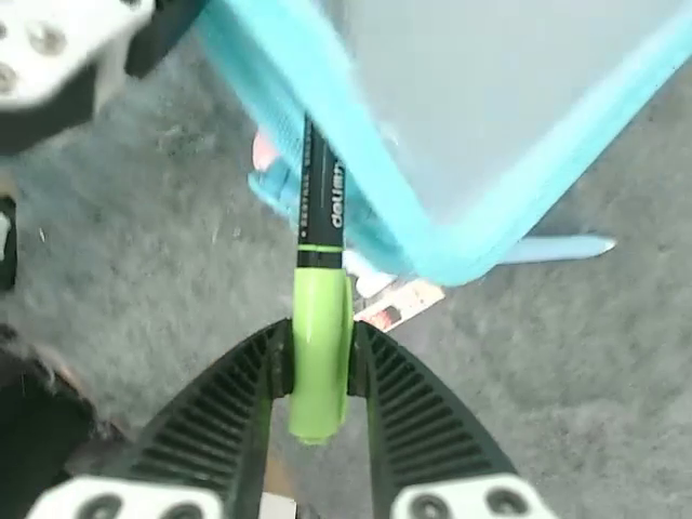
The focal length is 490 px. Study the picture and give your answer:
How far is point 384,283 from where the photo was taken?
0.24m

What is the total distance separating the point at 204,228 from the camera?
235mm

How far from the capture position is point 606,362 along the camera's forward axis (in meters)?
0.26

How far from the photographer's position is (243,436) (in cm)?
9.0

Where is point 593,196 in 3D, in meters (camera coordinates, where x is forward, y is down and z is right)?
(0.236, -0.031, 0.114)

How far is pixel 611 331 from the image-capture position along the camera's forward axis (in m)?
0.26

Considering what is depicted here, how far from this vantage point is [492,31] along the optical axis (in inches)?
8.19

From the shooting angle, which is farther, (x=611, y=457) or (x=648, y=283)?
(x=611, y=457)

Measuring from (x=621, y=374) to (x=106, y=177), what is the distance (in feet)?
0.92

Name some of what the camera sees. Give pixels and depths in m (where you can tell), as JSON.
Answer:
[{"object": "pouch", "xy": [486, 119]}, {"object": "black-barrelled marker", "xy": [319, 276], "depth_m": 0.129}]

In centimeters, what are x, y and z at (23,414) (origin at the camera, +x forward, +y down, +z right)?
(23.7, 7.5, -16.2)

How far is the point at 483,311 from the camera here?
25.2 centimetres

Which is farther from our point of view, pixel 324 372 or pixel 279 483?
pixel 279 483

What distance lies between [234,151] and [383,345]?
14.0cm

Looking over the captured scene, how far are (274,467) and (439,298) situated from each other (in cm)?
13.5

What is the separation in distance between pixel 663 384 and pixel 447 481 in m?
0.24

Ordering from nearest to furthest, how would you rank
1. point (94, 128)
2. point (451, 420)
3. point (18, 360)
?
point (451, 420), point (94, 128), point (18, 360)

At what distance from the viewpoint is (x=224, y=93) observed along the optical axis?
21.6 centimetres
